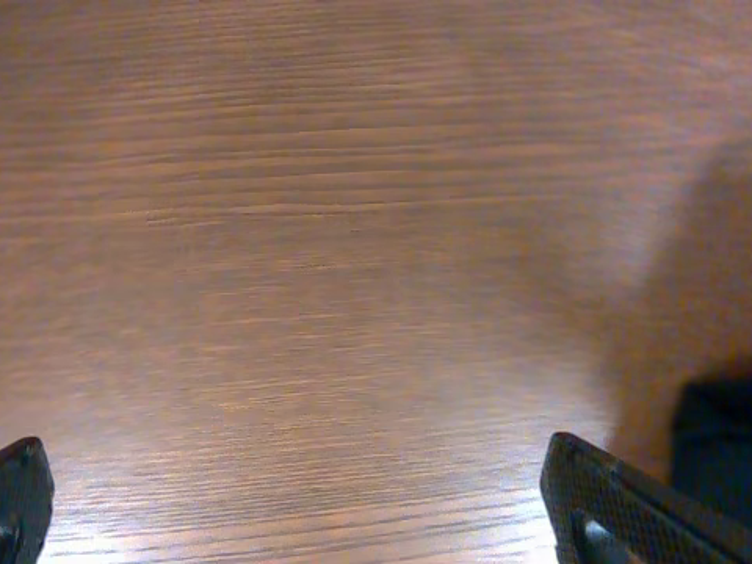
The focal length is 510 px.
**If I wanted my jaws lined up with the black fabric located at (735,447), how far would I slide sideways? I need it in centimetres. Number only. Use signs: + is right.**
+20.4

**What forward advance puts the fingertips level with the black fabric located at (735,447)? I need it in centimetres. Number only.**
10.7

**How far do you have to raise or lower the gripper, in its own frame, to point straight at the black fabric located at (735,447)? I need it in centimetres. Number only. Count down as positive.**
+10.0

